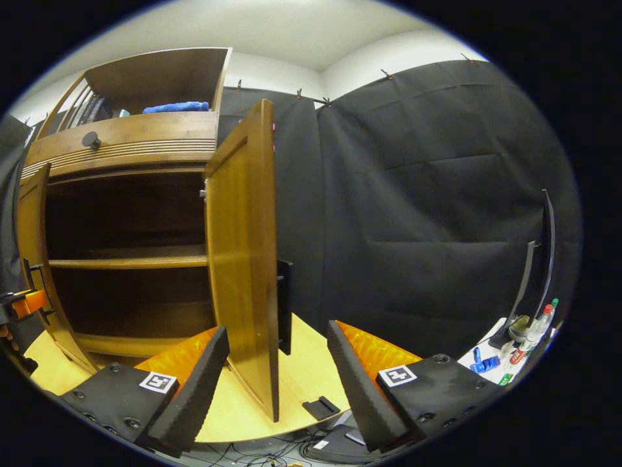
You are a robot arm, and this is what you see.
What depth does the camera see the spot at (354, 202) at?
about 1.094 meters

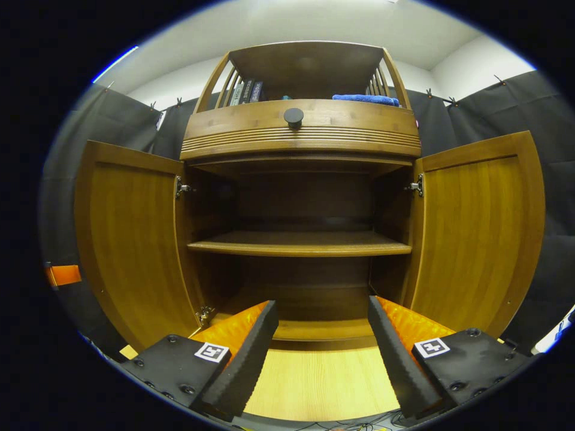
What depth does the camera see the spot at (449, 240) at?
about 0.262 meters

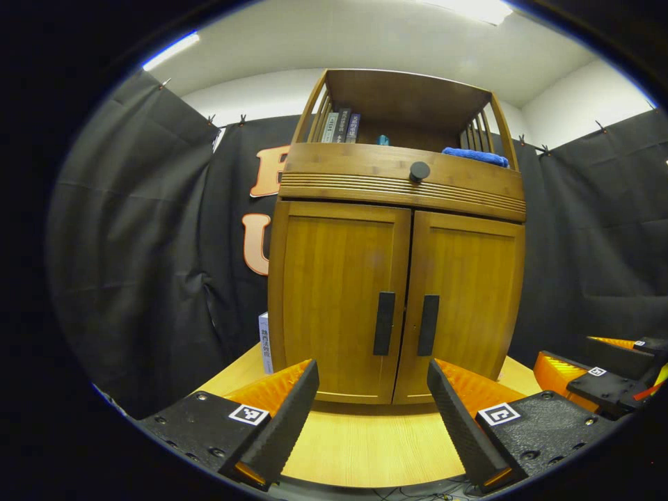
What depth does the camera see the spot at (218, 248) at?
about 1.036 meters

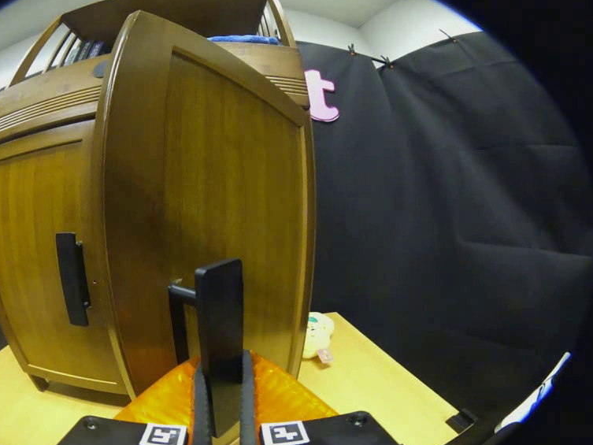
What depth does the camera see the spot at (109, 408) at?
about 0.272 meters

